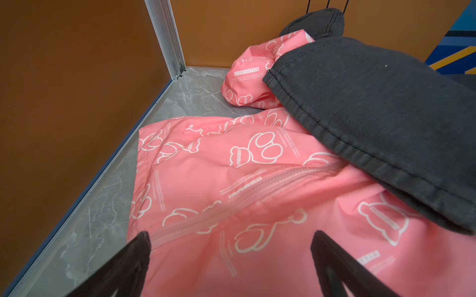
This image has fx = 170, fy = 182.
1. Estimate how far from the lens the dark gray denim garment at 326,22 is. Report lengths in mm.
about 295 mm
